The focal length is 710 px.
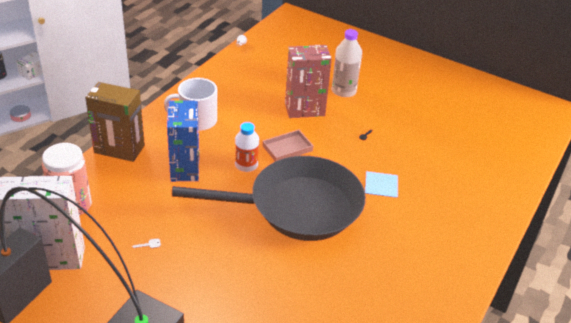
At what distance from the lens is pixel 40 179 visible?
1272mm

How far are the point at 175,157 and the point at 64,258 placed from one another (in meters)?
0.317

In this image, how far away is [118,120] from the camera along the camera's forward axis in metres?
1.534

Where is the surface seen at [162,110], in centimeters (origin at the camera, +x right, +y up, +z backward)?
(-30.6, 12.7, -175.5)

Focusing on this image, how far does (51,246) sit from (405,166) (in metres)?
0.798

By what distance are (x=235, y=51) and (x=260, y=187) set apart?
1.918ft

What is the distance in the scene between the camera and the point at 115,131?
61.34 inches

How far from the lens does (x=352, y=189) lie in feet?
5.061

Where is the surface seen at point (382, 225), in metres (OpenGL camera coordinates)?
(0.205, -0.135, -1.499)

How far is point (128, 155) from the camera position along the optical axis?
1596 millimetres

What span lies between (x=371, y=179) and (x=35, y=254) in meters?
0.734

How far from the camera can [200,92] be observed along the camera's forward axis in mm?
1736

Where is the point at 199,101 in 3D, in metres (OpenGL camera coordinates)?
(-0.201, 0.140, -1.647)

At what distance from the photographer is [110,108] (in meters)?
1.518

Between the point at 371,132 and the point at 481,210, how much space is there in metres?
0.335

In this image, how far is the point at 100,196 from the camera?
1519mm

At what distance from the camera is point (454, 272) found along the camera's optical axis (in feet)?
4.637
